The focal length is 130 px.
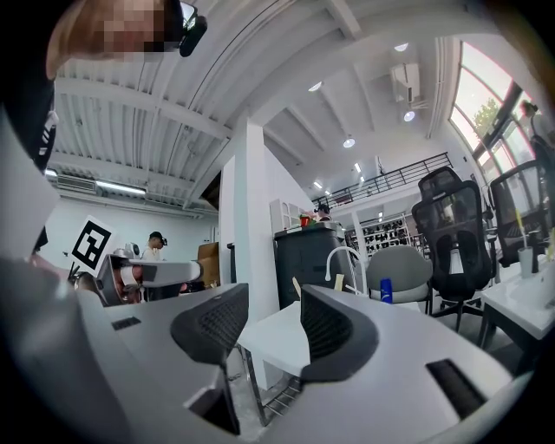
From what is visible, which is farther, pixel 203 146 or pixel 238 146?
pixel 203 146

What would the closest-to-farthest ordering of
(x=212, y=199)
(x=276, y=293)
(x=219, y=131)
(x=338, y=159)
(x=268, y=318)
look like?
(x=268, y=318) < (x=276, y=293) < (x=219, y=131) < (x=212, y=199) < (x=338, y=159)

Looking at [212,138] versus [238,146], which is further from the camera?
[212,138]

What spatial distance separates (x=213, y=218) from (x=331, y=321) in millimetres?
5017

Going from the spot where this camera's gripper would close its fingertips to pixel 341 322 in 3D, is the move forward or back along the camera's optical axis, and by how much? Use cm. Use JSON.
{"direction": "back", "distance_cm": 4.9}

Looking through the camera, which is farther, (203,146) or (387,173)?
(387,173)

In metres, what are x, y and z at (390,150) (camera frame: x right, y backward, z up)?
(4.876, -4.178, 2.990)

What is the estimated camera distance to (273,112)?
49.41 inches

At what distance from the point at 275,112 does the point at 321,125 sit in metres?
4.68

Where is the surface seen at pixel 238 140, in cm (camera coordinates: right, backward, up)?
(-41.9, -127.8, 86.6)

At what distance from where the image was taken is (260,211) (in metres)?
1.06

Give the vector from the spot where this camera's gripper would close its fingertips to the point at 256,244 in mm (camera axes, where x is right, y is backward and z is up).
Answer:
(-146, -833, -124)

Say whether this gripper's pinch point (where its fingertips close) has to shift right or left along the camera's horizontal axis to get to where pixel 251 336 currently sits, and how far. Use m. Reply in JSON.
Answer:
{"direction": "left", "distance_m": 0.106}

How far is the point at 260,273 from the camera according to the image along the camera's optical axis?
89.5 cm

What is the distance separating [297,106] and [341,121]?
189.9 cm

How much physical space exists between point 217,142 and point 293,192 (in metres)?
2.10

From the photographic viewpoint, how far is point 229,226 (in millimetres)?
1894

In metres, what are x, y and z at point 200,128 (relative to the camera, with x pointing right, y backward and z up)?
(-1.025, -1.400, 1.225)

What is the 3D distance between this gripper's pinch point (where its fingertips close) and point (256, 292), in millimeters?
855

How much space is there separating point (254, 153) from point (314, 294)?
1334mm

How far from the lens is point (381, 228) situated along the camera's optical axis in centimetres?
498.4

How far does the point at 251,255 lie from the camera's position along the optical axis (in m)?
0.89

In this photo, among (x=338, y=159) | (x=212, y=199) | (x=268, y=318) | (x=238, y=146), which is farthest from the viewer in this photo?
(x=338, y=159)

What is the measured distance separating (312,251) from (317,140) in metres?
6.14

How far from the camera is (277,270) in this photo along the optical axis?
109.0cm

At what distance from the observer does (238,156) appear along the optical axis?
4.010 feet

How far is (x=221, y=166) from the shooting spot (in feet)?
6.86
